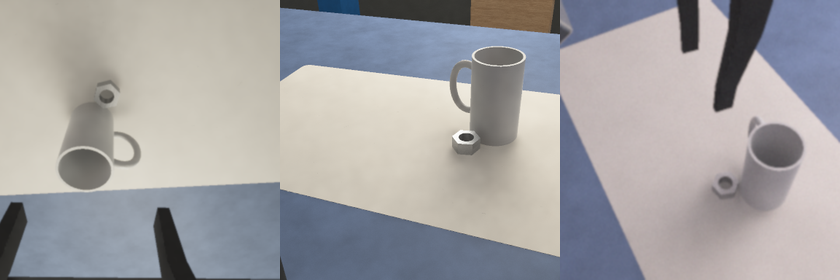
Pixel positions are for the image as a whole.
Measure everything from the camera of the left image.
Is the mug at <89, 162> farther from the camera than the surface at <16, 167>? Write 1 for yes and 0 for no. 0
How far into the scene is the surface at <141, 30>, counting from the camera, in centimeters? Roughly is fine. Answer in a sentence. The surface at <141, 30> has a depth from the camera of 30 centimeters.
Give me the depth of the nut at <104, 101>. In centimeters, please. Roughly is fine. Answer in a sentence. Relative to the camera, the nut at <104, 101> sits at a depth of 33 centimeters.
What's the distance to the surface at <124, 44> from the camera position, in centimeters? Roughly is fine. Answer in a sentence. The range from the camera to the surface at <124, 44> is 31 centimeters.
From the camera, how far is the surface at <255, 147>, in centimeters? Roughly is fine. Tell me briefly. The surface at <255, 147> sits 41 centimeters from the camera.
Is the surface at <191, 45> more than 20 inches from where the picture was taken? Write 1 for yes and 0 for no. 0
